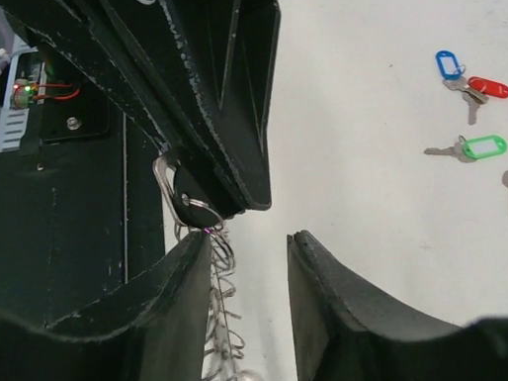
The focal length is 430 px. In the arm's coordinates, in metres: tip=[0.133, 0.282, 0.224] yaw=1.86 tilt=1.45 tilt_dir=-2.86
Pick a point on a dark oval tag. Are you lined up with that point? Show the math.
Dark oval tag: at (187, 202)
Going straight down, the gripper lands at: (250, 361)
Gap right in the picture ≈ -0.019 m
Gap up in the picture ≈ 0.006 m
Picture right, in the arm's axes = (cos(yaw), sin(yaw)) = (cos(1.86), sin(1.86)) = (-0.285, 0.958)
Picture up, in the arm's axes = (-sin(yaw), cos(yaw)) = (-0.958, -0.285)
Move = gap right × picture right + gap up × picture up = -0.019 × (-0.285, 0.958) + 0.006 × (-0.958, -0.285) = (0.000, -0.020) m
New position = tip + move = (0.133, 0.282) + (0.000, -0.020) = (0.133, 0.262) m
Distance to move = √(0.000² + (-0.020)²) = 0.02000 m
Lined up (within 0.02 m)? 0.02000 ≥ 0.02, so no
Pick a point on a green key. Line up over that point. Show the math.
Green key: at (483, 146)
Going straight down, the gripper lands at: (250, 361)
Gap right in the picture ≈ 0.242 m
Gap up in the picture ≈ 0.208 m
Picture right, in the arm's axes = (cos(yaw), sin(yaw)) = (cos(1.86), sin(1.86)) = (-0.285, 0.958)
Picture up, in the arm's axes = (-sin(yaw), cos(yaw)) = (-0.958, -0.285)
Move = gap right × picture right + gap up × picture up = 0.242 × (-0.285, 0.958) + 0.208 × (-0.958, -0.285) = (-0.268, 0.173) m
New position = tip + move = (0.133, 0.282) + (-0.268, 0.173) = (-0.135, 0.455) m
Distance to move = √((-0.268)² + 0.173²) = 0.319 m
Lined up before moving (within 0.02 m)? 0.319 ≥ 0.02, so no
